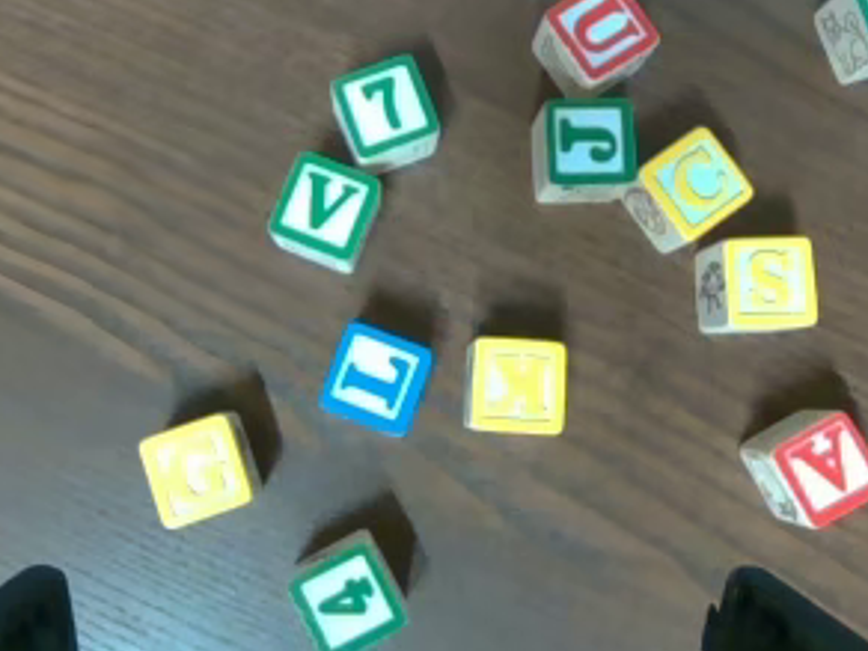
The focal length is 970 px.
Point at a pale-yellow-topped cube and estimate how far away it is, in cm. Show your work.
Location: (203, 477)
Endpoints: (150, 486), (249, 454)
Apparent size = √((249 - 150)² + (486 - 454)²) = 104 px
True size ≈ 3.3 cm
Distance from the camera = focal length · true size / apparent size = 970 · 3.3 / 104 = 30.8 cm
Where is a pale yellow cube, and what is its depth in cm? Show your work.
Location: (756, 295)
Endpoints: (697, 285), (813, 285)
Apparent size = 813 - 697 = 116 px
True size ≈ 3.7 cm
Distance from the camera = focal length · true size / apparent size = 970 · 3.7 / 116 = 30.9 cm
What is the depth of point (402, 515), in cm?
33.9
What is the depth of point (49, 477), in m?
0.340
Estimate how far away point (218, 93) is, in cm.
35.7
